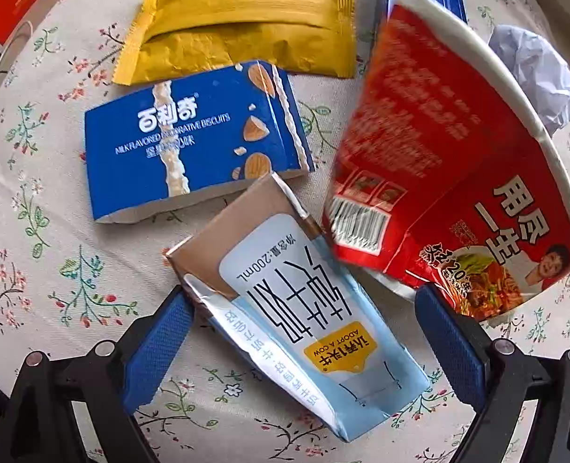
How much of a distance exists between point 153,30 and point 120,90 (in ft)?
0.125

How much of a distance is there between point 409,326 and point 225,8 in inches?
7.86

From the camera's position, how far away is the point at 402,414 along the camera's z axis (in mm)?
145

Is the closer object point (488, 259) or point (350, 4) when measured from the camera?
point (488, 259)

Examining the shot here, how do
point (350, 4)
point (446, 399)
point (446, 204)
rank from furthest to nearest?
point (446, 399)
point (350, 4)
point (446, 204)

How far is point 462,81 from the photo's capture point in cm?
6.7

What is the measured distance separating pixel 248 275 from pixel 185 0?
0.492 ft

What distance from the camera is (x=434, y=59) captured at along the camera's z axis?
0.065m

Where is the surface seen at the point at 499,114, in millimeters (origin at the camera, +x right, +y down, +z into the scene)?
(69, -37, 69)

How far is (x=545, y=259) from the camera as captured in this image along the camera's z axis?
8.7 cm

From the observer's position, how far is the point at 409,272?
108 mm

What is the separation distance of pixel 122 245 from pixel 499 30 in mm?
246

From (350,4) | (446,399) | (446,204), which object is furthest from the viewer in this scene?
(446,399)

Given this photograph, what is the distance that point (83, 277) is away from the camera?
0.406 ft

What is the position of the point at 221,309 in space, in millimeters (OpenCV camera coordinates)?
(-24, 30, 107)

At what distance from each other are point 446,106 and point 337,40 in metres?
0.088

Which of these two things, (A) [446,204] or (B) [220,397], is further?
(B) [220,397]

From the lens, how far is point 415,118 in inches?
3.14

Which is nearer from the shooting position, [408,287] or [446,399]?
[408,287]

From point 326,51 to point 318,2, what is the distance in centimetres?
3.1

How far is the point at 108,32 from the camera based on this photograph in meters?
0.123

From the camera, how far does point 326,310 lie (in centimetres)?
10.9

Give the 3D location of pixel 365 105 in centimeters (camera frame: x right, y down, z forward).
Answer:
(2.4, -3.8, 7.9)
